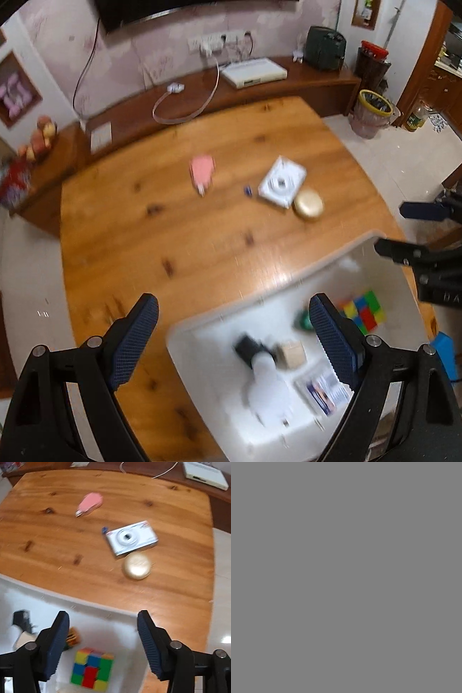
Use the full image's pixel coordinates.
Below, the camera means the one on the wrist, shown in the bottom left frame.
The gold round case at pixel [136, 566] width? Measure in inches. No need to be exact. around 2 inches
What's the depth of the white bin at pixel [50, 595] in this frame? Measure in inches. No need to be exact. around 8 inches
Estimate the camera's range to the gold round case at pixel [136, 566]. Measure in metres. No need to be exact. around 0.28 metres
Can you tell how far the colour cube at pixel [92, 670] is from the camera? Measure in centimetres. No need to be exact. around 19 centimetres
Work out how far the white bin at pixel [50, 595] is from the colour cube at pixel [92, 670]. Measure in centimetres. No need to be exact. around 12 centimetres
